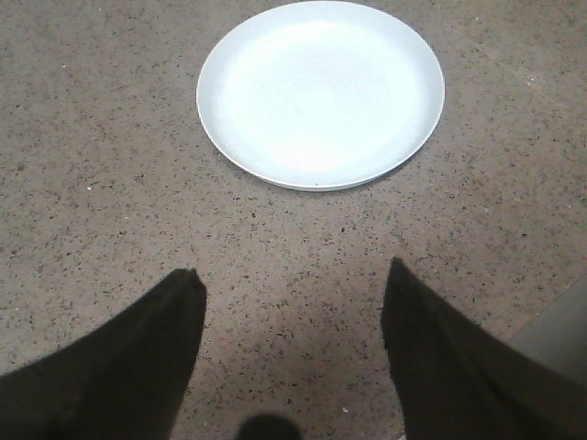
In camera coordinates, the point at (364, 164) has a depth of 0.317 metres.
In camera coordinates, the point at (60, 95) has a depth of 0.376 metres.
In camera coordinates, the point at (543, 250) has a depth of 0.285 metres.
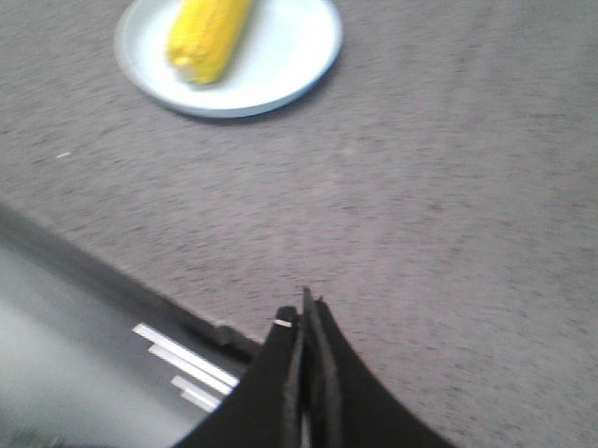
In camera coordinates, the point at (285, 37) has a depth of 0.426 metres.
In camera coordinates, the point at (472, 198) has a depth of 0.346 metres.
In camera coordinates, the point at (163, 260) has a depth of 0.309 metres.
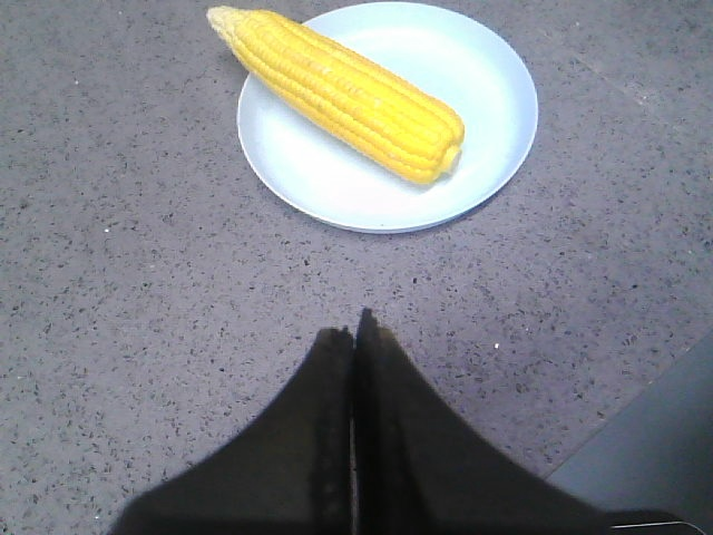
In camera coordinates, the point at (64, 321) has a depth of 0.300 metres.
In camera coordinates, the point at (650, 229) has a depth of 0.307 metres.
In camera coordinates, the point at (547, 336) has a depth of 0.280 metres.
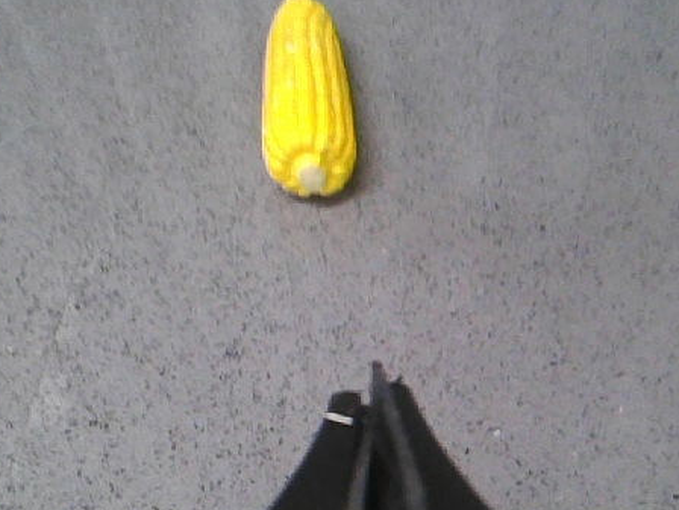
In camera coordinates, the point at (352, 190) has a depth of 0.410 metres.
In camera coordinates, the point at (84, 346) has a depth of 0.352 metres.
In camera coordinates, the point at (193, 15) has a depth of 0.534 metres.
